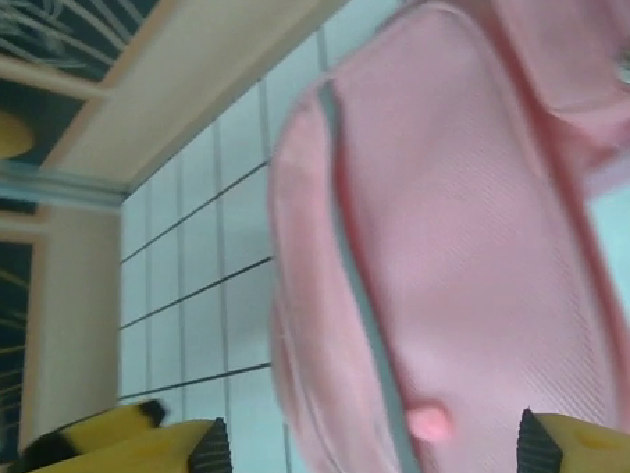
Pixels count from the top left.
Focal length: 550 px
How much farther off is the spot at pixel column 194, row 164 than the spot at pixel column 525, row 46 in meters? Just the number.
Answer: 0.47
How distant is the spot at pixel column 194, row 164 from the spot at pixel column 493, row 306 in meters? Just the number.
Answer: 0.54
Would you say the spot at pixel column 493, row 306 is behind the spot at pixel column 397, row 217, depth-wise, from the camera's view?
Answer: no
